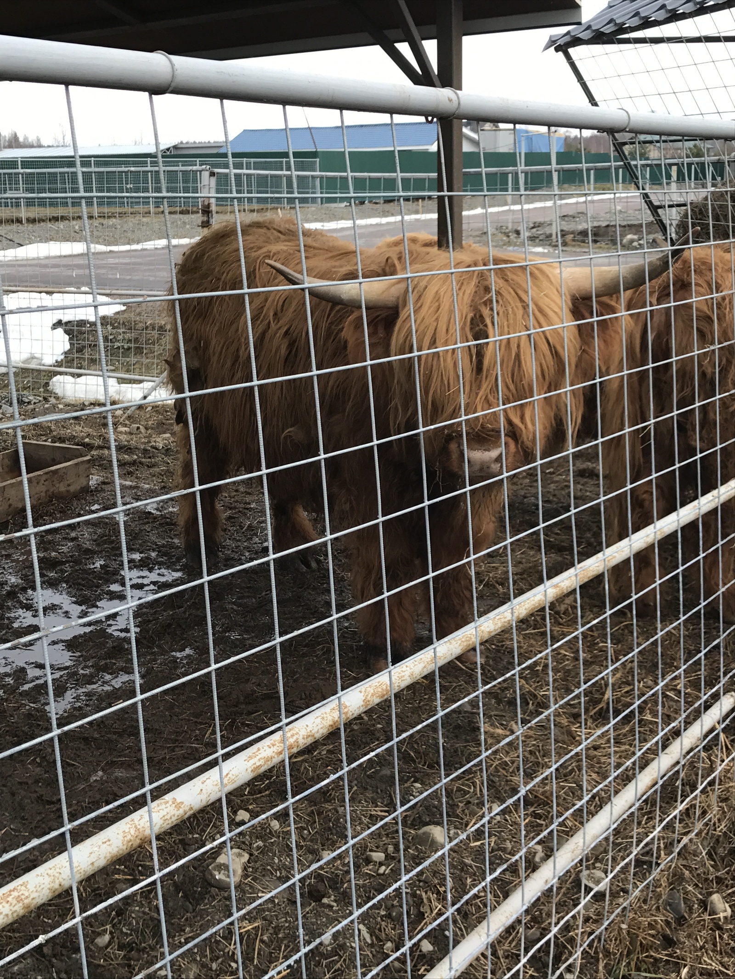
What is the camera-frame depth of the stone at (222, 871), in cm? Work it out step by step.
Edges: (233, 848), (219, 888)
Real span across the line of sight ≈ 11.9 cm
Span in pixels = √((233 - 219)² + (888 - 848)²) = 42 px
Focal length ≈ 820 px
Depth = focal length × real span / span in pixels = 820 × 11.9 / 42 = 232.3 cm
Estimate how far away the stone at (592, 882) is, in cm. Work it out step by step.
Edges: (581, 880), (608, 880)
Real span across the line of sight ≈ 7.2 cm
Span in pixels = 608 - 581 = 27 px
Depth = focal length × real span / span in pixels = 820 × 7.2 / 27 = 218.7 cm
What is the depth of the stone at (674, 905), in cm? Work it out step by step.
Edges: (670, 889), (679, 922)
Real span across the line of sight ≈ 9.3 cm
Span in pixels = √((679 - 670)² + (922 - 889)²) = 34 px
Depth = focal length × real span / span in pixels = 820 × 9.3 / 34 = 224.3 cm
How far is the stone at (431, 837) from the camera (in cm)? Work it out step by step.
Edges: (413, 839), (445, 839)
Real span across the line of sight ≈ 9.3 cm
Span in pixels = 445 - 413 = 32 px
Depth = focal length × real span / span in pixels = 820 × 9.3 / 32 = 238.3 cm
